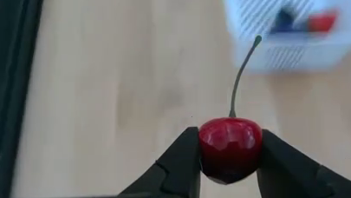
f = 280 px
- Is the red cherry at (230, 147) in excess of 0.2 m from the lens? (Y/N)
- N.
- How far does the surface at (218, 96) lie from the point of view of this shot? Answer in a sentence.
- The depth is 0.336 m.
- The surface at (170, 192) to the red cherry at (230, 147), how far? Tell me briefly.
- Around 0.035 m.
